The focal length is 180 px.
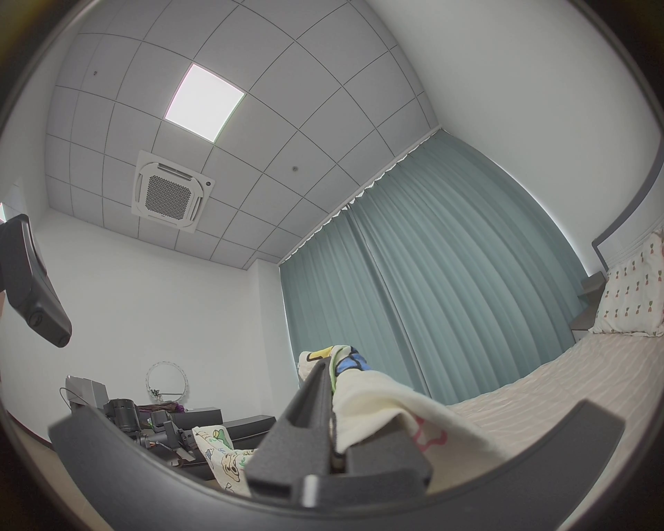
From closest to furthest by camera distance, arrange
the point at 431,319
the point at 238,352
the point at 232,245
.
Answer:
the point at 431,319 < the point at 238,352 < the point at 232,245

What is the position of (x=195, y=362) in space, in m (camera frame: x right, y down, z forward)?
(-1.672, 1.185, 1.693)

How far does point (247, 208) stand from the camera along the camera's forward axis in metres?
2.089

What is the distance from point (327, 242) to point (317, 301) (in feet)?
2.783

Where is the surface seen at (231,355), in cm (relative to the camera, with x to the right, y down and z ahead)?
(-137.9, 121.8, 209.4)

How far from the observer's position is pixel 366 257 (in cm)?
204.6

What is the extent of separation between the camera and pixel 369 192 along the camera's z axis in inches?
89.32

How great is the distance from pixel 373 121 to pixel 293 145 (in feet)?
2.969

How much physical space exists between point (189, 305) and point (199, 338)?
1.547 feet

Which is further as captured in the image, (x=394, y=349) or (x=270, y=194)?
(x=270, y=194)

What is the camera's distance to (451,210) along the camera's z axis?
4.953 ft

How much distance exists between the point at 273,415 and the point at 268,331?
3.675 feet

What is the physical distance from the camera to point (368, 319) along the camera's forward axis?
6.052ft

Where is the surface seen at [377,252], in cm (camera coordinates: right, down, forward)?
(51.3, -15.4, 196.5)

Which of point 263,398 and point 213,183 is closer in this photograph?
point 213,183

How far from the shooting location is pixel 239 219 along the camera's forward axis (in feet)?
7.177

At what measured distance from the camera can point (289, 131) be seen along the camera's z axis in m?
1.486

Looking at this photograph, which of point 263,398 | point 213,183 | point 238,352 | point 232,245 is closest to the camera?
point 213,183

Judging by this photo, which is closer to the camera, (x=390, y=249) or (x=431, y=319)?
(x=431, y=319)

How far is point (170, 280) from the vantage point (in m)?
1.953

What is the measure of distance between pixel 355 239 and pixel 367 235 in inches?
6.42

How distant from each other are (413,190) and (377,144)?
69.0 cm

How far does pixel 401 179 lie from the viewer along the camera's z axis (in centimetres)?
197.8
